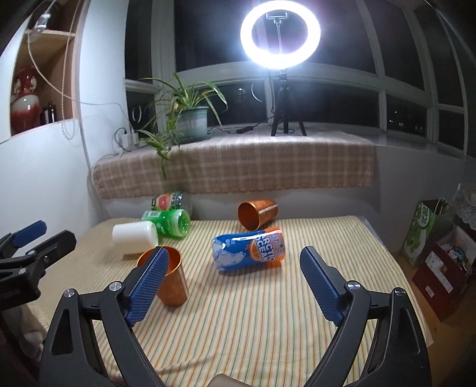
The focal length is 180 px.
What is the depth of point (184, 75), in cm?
100.5
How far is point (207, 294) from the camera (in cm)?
27.2
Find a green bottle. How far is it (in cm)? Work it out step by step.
Location: (174, 222)
Endpoints: (166, 210), (166, 235)
Size in the image = 235 - 210 = 25 px
Actual size ≈ 5.9 cm
Distance from the camera = focal length · actual size / size in the image = 180 · 5.9 / 25 = 42.5 cm
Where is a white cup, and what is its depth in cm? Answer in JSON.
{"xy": [133, 238], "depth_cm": 34.3}
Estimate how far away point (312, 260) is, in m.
0.094
